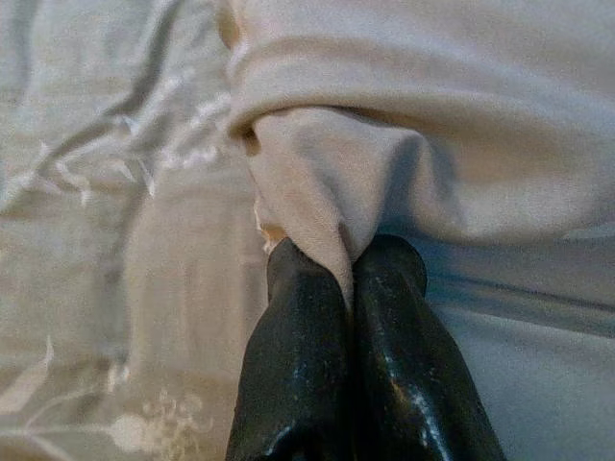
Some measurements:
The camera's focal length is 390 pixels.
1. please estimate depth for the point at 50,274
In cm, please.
29.6cm
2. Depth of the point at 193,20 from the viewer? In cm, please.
38.5cm
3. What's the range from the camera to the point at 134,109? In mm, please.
351mm
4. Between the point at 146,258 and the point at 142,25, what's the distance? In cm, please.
25.5cm
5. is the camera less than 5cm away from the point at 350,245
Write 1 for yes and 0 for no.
0
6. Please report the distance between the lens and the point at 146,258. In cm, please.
29.5cm
